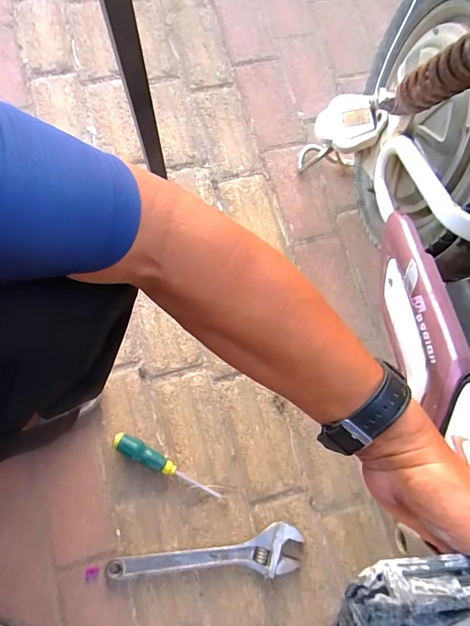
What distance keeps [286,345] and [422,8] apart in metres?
0.521

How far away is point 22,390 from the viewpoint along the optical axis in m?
0.338

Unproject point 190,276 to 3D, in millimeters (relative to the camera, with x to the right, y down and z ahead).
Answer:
(-30, -24, 252)

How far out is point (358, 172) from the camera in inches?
26.89

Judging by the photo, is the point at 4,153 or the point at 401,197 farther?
the point at 401,197

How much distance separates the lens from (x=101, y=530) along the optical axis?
582 mm

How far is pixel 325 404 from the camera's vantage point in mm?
276

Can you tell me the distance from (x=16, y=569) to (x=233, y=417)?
39.0 cm

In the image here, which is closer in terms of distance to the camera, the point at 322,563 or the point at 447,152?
the point at 447,152

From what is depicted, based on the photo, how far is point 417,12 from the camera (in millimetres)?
507

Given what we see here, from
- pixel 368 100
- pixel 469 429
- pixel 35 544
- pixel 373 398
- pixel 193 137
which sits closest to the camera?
pixel 373 398

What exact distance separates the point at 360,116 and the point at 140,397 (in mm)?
519

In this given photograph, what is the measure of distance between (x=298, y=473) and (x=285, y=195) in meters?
0.495

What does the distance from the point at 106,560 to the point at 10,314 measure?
1.496 feet

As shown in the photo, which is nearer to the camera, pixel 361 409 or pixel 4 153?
pixel 4 153

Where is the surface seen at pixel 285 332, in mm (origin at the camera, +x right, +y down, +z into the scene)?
(33, 13, 259)

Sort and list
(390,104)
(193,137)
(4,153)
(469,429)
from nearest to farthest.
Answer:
(4,153), (469,429), (390,104), (193,137)

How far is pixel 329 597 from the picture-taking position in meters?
0.592

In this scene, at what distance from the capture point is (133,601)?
560mm

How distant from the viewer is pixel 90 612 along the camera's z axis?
0.554 metres

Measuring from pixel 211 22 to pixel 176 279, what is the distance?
2.652 feet

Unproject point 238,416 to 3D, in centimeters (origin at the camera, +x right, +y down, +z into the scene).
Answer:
(0.4, 16.9, 63.3)

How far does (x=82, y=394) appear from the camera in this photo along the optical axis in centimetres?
37.3
